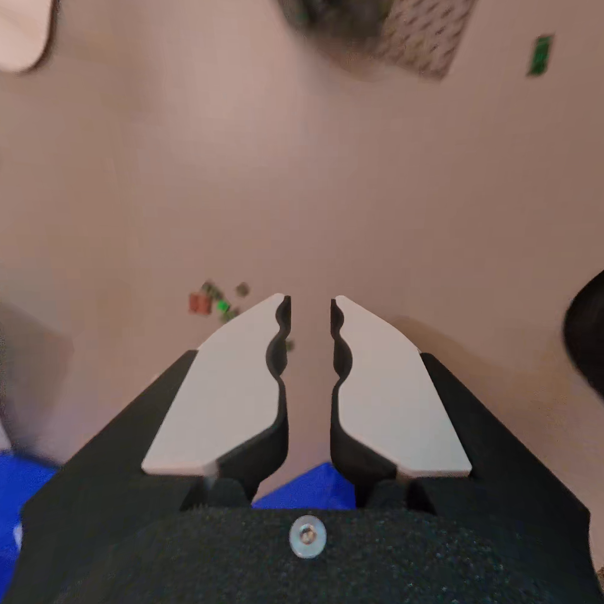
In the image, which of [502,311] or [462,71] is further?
[502,311]

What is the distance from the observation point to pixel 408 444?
0.065 meters

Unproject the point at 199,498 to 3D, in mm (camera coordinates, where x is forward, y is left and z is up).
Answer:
(60, 20, -39)

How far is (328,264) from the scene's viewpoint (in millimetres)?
221

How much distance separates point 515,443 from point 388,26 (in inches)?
8.43

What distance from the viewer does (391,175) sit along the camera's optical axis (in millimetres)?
200

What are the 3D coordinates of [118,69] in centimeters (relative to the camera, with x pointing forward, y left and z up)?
(21.8, 11.9, 14.9)

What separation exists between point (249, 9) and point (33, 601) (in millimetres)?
261

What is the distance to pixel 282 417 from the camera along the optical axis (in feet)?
0.235

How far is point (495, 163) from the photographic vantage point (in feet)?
0.614

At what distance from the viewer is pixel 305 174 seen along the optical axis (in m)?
0.210

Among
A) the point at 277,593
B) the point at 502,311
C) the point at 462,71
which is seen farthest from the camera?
the point at 502,311

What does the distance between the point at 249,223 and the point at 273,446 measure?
182mm

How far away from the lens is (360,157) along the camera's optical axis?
20.1cm

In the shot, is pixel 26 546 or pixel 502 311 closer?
pixel 26 546

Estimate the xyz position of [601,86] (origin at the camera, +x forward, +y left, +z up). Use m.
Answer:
(0.169, -0.160, 0.114)

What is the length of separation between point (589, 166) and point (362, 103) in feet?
0.444

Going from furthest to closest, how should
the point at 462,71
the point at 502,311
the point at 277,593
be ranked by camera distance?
the point at 502,311 > the point at 462,71 > the point at 277,593

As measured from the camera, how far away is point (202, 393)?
7.8 cm

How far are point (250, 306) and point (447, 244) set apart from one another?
145mm

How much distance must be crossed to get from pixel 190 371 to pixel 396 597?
6.7 centimetres

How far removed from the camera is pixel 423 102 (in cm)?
18.8
